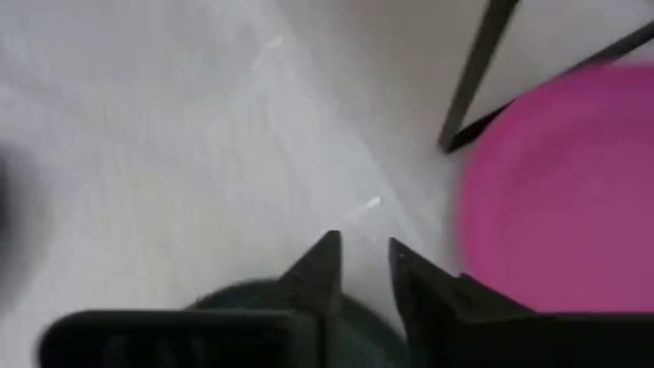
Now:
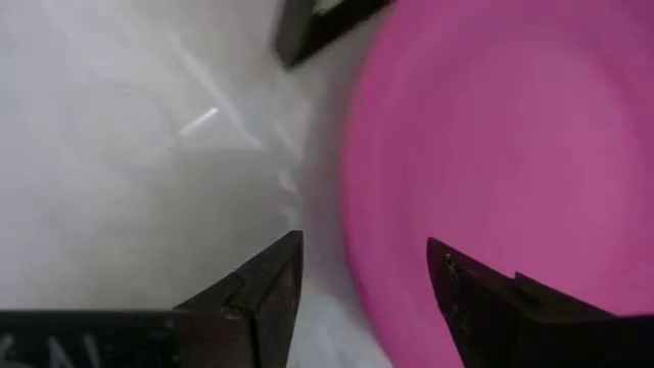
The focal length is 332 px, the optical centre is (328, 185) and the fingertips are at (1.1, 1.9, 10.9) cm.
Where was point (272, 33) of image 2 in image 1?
[439, 135]
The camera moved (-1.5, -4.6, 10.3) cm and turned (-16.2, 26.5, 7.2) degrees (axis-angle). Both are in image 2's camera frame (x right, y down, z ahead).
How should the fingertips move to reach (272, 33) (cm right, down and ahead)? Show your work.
Same point in image 1: (439, 135)
Lens distortion: small
Without the rotation = (439, 135) rotated by (16.2, -26.5, -7.2) degrees = (270, 30)
Disparity in y = 30 − 33 = -3 px, too small to triangulate
Depth by eye ≈ 11.9 cm
Right of the camera = (x − centre x) × depth ÷ focal length = (272 − 328) × 11.9 ÷ 332 = -2.0 cm
Down from the camera = (y − centre y) × depth ÷ focal length = (33 − 185) × 11.9 ÷ 332 = -5.4 cm
From the fingertips = (right, down, depth) − fingertips = (-2.0, -5.4, 11.9) − (1.1, 1.9, 10.9) = (-3.1, -7.3, 1.0) cm
Between the fingers? no
